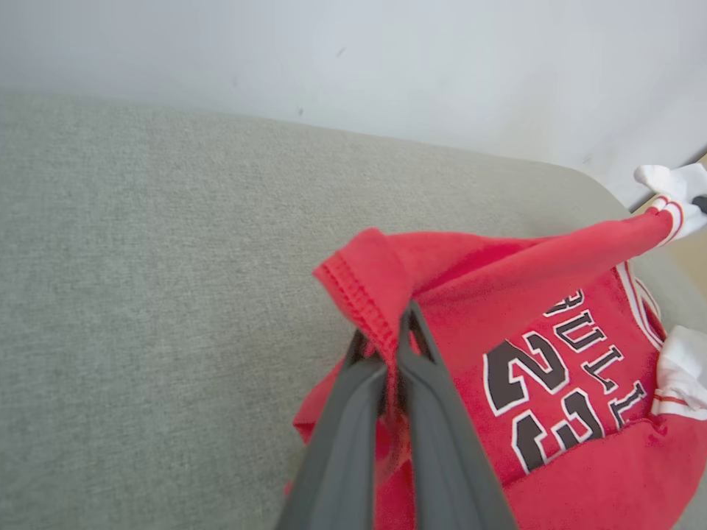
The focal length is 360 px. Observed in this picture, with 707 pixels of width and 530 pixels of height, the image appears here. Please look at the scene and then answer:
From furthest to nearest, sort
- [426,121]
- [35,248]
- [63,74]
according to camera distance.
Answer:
1. [426,121]
2. [63,74]
3. [35,248]

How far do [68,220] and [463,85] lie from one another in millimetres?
542

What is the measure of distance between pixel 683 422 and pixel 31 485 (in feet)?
1.147

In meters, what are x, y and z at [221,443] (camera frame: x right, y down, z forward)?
(-0.050, 0.068, 0.142)

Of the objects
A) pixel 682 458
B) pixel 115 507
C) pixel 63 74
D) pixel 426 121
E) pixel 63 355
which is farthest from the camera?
pixel 426 121

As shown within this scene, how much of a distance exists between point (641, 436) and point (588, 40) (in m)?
0.608

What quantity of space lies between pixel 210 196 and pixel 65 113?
0.111m

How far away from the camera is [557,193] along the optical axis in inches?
17.06

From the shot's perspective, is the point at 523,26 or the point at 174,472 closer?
the point at 174,472

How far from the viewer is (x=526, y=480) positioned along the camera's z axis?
166 millimetres

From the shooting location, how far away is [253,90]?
45.8 cm

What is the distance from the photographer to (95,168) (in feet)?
0.675

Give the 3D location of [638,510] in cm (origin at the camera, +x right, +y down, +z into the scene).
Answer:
(15.2, 13.2, 17.9)

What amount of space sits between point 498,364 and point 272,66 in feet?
1.380

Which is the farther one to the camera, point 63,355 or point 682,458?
point 682,458

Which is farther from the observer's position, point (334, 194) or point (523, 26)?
point (523, 26)

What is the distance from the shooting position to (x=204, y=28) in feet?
1.257

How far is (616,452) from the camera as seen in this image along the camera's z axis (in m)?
0.195

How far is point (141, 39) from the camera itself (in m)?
0.374

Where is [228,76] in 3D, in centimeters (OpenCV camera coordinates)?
(-14.9, -22.6, 43.3)

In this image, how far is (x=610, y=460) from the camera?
0.189m

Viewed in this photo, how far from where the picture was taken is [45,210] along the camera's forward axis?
17.8 cm

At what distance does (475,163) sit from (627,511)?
0.333 metres
